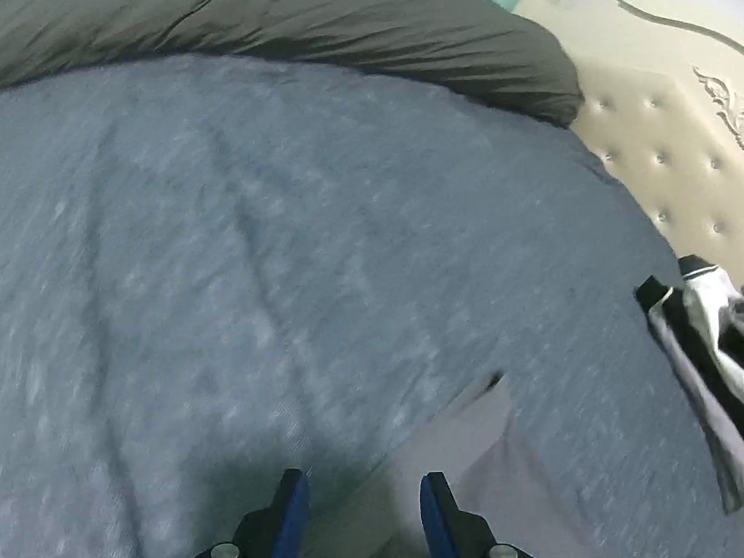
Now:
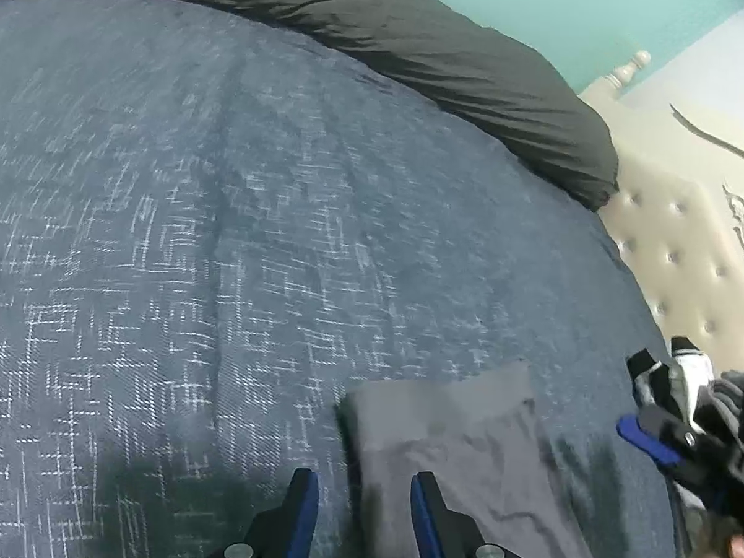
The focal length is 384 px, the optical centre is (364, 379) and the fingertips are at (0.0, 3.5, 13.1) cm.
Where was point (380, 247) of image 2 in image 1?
[289, 300]
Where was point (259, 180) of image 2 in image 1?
[138, 281]
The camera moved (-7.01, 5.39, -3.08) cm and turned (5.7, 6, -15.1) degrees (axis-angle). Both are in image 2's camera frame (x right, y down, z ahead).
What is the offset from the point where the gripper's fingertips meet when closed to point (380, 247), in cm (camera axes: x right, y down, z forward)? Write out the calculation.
Same point in image 1: (289, 300)
Lens distortion: small
Without the rotation = (289, 300) rotated by (-5.7, -6, 15.1) degrees = (267, 315)
Shift in x = 267 - 380 = -113 px
Pixels from centre = 267 - 364 = -97 px
Depth = (focal length × move right - pixels from centre × move ahead) / shift = (384 × (-7.01) - (-97) × (-3.08)) / (-113) = (-2691.84 - 298.76) / (-113) = -2990.6 / (-113) = 26.5 cm
Right of the camera ≈ 1.2 cm
Down from the camera ≈ -9.5 cm
Offset = (right, down, depth) - fingertips = (1.2, -9.5, 26.5) - (0.0, 3.5, 13.1) = (1.2, -13.0, 13.4) cm
Between the fingers? no
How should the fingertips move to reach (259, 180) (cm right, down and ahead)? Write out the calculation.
Same point in image 1: (138, 281)
Lens distortion: too large to triangulate
Estimated depth ≈ 21.9 cm
Right of the camera ≈ -6.9 cm
Down from the camera ≈ -13.0 cm
Offset = (right, down, depth) - fingertips = (-6.9, -13.0, 21.9) - (0.0, 3.5, 13.1) = (-6.9, -16.5, 8.8) cm
Between the fingers? no
